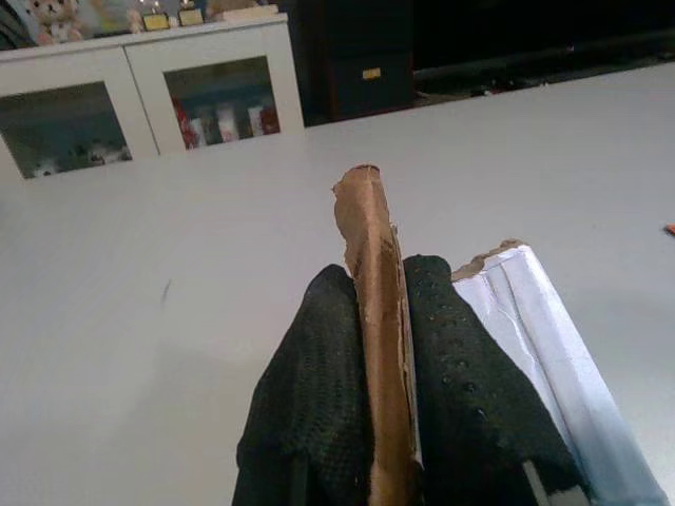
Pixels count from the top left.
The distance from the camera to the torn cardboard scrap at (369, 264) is 7.9 cm.
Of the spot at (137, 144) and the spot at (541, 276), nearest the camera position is the spot at (541, 276).
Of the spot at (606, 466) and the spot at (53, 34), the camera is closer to the spot at (606, 466).
